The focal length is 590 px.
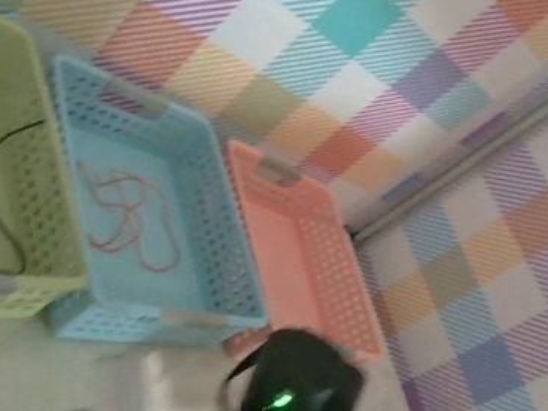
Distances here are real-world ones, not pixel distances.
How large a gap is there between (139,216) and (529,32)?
58.4 cm

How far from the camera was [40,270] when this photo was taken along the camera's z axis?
1.732 feet

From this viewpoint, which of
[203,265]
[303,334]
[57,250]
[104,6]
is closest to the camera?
[303,334]

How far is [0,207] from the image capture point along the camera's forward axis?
566mm

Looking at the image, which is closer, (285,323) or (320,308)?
(285,323)

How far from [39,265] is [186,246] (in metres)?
0.214

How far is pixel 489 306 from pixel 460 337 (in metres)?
0.071

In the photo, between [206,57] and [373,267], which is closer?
[206,57]

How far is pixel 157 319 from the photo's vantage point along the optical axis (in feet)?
1.701

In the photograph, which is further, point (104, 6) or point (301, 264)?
point (301, 264)

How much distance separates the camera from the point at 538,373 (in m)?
0.830

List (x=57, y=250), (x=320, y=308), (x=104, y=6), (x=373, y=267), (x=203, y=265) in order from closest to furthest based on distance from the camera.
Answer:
(x=57, y=250) < (x=104, y=6) < (x=203, y=265) < (x=320, y=308) < (x=373, y=267)

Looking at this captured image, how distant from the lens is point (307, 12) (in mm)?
703

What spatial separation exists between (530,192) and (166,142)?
57.8 cm

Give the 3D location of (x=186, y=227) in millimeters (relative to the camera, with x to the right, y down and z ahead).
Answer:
(-106, 28, 735)

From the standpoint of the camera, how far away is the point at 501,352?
87.9 cm

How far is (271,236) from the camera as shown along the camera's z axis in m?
0.870

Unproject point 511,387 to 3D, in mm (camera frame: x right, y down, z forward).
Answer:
(366, 281, 851)

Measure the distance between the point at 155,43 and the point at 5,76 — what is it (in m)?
0.162

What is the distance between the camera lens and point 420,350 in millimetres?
978

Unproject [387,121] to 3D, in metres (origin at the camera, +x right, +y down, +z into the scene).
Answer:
(0.175, -0.128, 0.894)

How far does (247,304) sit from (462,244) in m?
0.492

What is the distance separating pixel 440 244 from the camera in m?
1.013
